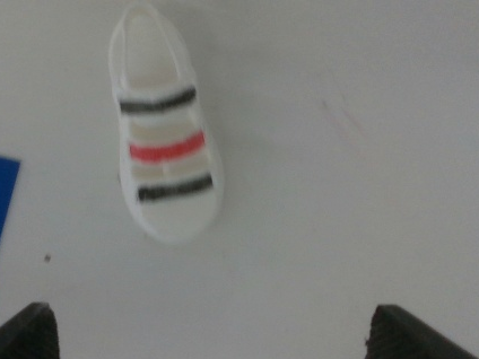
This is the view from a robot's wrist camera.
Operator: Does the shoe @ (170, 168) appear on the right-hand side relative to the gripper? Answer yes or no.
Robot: no
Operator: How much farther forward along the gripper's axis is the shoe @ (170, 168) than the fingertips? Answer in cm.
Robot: 16.8 cm
